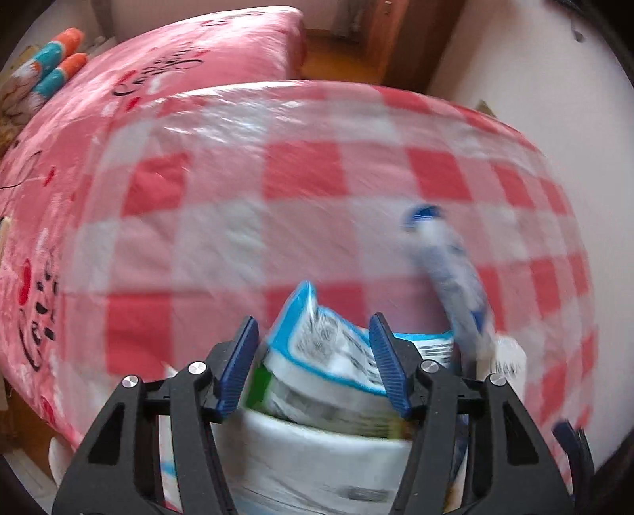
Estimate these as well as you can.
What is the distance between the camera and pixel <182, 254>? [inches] 5.3 in
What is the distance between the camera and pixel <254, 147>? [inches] 6.5 in
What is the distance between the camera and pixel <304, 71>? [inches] 47.5 in
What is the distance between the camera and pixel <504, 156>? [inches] 8.1 in
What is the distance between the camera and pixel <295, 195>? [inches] 6.1 in
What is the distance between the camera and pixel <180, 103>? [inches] 7.1 in
